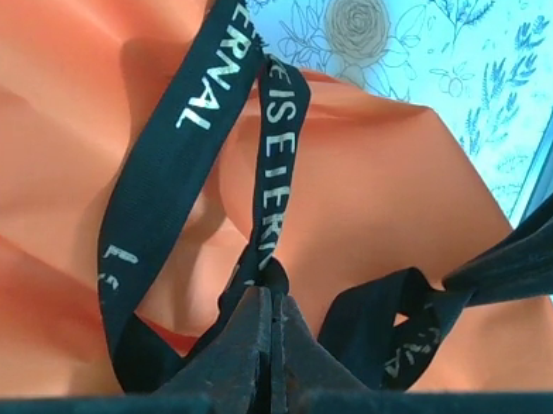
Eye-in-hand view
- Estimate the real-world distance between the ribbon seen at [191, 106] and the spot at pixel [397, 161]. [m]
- approx 0.087 meters
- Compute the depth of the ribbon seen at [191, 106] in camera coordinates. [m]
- Roughly 0.174 meters.
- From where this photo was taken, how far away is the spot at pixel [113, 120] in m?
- Estimated at 0.175 meters.
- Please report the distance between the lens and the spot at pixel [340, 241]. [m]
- Depth: 0.209 meters.
